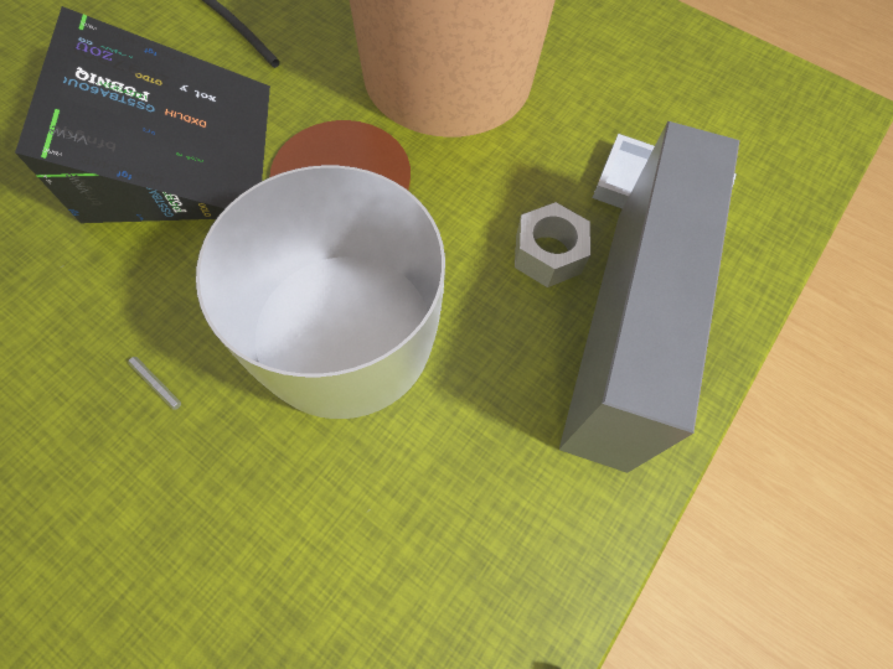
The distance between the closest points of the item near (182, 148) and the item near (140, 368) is 87 mm.
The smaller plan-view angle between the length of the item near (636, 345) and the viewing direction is 14°.
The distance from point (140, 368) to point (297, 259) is 97 mm.
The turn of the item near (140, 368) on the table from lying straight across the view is 42°.
